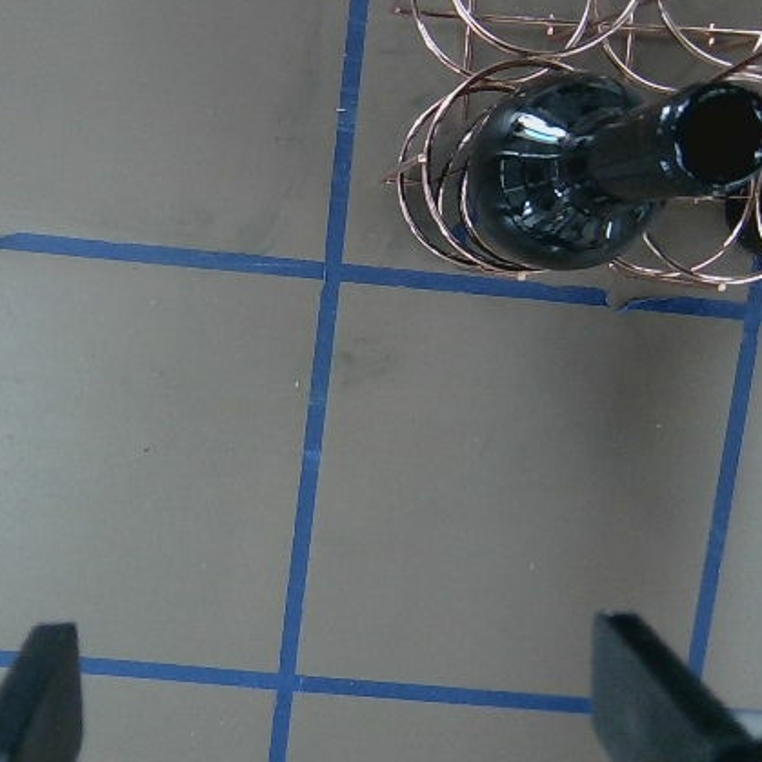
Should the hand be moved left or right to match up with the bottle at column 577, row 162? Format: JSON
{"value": "right"}

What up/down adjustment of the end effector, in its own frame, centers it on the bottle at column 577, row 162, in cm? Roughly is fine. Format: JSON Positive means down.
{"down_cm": -10}

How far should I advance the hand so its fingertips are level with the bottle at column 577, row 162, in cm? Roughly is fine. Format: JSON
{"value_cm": 12}

